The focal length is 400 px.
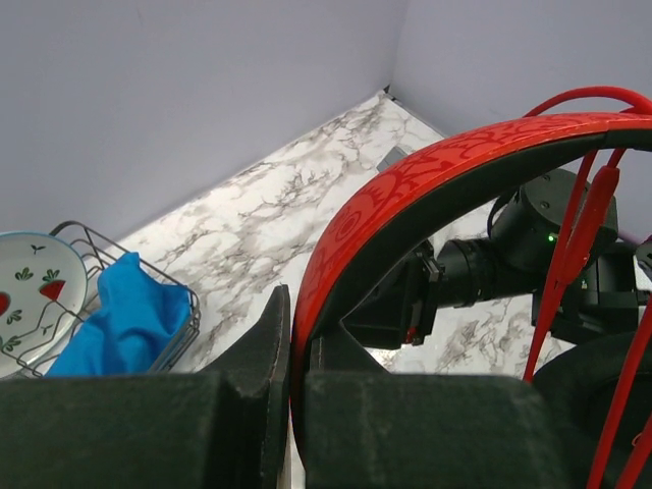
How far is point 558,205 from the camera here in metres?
0.281

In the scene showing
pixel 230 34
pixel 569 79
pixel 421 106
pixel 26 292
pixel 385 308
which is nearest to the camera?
pixel 385 308

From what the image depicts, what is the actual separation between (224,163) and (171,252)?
0.192 meters

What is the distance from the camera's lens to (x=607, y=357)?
0.159 meters

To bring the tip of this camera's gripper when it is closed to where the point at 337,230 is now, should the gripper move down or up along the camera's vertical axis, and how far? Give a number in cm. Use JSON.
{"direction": "up", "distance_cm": 2.4}

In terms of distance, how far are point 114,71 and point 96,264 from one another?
0.300 meters

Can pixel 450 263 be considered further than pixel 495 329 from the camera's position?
No

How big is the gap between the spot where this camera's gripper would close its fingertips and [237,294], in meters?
0.511

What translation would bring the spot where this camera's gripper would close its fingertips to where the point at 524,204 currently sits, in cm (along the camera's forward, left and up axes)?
(13.7, -14.7, 5.1)

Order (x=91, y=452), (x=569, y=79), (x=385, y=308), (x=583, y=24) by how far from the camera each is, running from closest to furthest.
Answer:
(x=91, y=452), (x=385, y=308), (x=583, y=24), (x=569, y=79)

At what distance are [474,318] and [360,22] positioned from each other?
57.2cm

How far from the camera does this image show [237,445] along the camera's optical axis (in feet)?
0.169

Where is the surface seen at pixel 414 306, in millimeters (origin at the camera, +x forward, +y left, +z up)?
(316, -68, -45)

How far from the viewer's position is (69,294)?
56.4 cm

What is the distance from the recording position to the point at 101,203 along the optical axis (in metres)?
0.607

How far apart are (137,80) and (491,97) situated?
0.640 m

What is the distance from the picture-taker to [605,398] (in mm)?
150

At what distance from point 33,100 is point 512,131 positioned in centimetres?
54.1

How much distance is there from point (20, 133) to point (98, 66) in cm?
12.0

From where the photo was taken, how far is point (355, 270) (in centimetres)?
9.7

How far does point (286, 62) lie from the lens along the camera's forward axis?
0.681 meters

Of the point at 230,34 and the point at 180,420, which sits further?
the point at 230,34

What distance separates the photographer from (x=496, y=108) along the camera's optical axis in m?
0.794

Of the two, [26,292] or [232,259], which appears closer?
[26,292]

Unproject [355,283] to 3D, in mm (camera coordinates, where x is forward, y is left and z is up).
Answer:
(98, -6, -8)

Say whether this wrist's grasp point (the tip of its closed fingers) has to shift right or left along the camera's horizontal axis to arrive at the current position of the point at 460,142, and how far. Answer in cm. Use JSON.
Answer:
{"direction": "right", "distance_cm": 3.9}

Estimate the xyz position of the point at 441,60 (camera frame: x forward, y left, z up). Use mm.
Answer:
(826, -235, 393)
